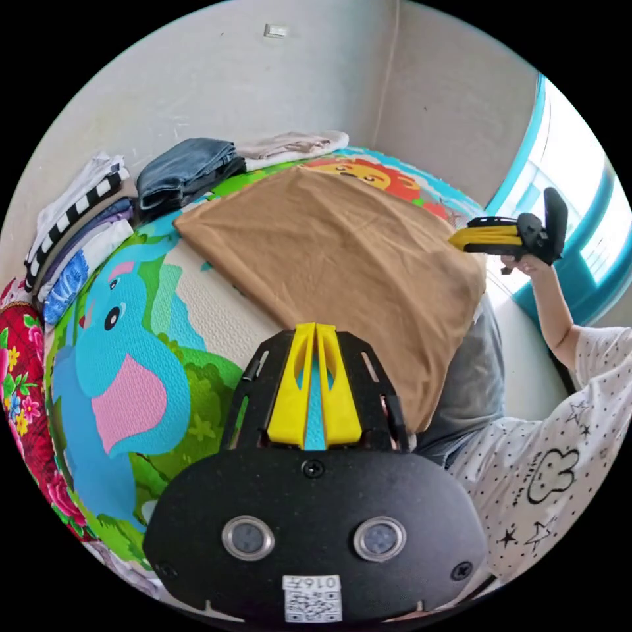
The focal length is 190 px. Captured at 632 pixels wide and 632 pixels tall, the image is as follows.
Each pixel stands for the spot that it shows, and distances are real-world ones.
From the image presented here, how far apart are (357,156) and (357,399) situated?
3.066ft

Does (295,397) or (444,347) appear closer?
(295,397)

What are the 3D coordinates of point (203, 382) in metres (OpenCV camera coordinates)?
(-0.145, 0.076, 0.202)

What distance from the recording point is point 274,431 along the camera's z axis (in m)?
0.062

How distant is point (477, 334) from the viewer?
0.393 metres

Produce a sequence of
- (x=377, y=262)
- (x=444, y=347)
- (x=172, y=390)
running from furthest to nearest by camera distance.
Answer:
(x=377, y=262)
(x=444, y=347)
(x=172, y=390)

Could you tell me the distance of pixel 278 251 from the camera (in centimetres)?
29.6

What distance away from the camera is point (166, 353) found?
0.214m

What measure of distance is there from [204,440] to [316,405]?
5.71 inches

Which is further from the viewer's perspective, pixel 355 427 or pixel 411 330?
pixel 411 330

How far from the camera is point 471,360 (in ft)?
1.296

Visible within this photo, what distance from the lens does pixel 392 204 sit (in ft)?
1.246

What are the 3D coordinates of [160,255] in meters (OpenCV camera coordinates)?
(-0.344, -0.146, 0.307)

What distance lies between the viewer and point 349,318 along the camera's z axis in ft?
0.810

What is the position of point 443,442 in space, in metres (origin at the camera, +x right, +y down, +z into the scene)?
(0.340, 0.324, 0.368)

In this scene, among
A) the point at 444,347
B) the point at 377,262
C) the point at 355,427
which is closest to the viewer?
the point at 355,427

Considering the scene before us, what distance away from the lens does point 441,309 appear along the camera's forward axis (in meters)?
0.258

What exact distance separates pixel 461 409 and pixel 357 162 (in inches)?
35.47

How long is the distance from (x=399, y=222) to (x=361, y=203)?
0.318ft

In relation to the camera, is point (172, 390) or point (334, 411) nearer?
point (334, 411)

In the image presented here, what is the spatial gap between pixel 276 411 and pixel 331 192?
47.3 centimetres

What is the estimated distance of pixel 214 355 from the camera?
0.719ft

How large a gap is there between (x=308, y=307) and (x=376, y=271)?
12.5 centimetres
